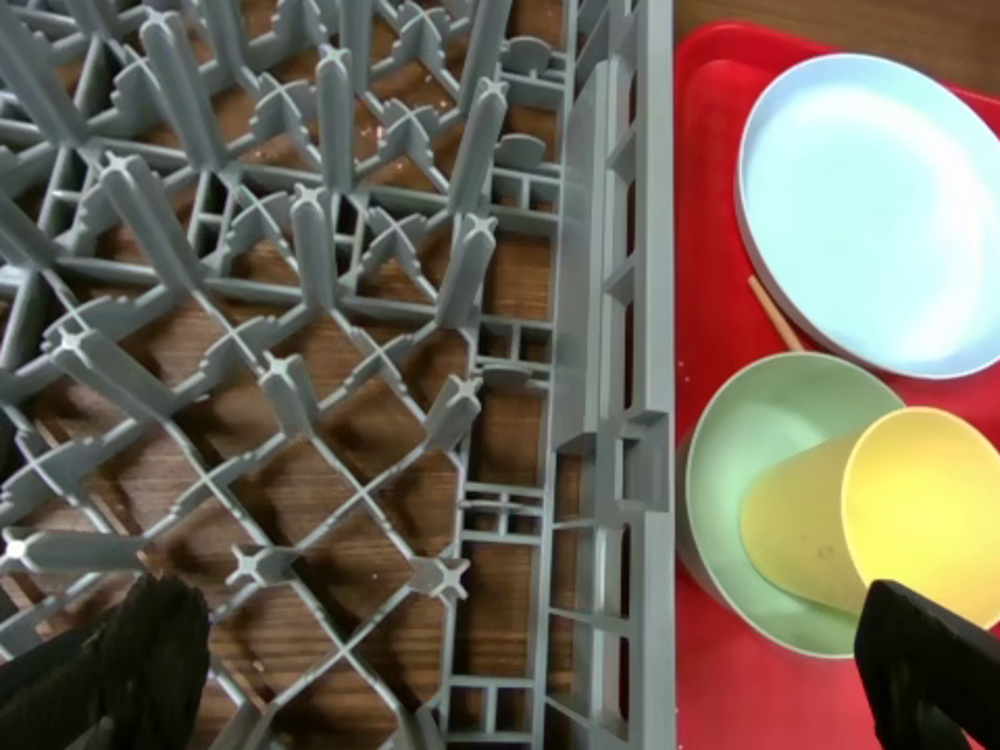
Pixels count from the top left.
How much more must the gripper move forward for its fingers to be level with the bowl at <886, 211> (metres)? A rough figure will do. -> 0.30 m
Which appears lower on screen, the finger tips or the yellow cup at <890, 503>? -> the finger tips
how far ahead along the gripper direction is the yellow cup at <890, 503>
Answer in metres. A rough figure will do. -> 0.15 m
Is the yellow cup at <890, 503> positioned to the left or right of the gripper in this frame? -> right
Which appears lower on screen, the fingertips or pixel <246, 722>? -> pixel <246, 722>
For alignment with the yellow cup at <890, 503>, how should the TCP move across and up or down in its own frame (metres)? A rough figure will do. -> 0.14 m right and 0.09 m down
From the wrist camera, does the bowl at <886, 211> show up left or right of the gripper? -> right
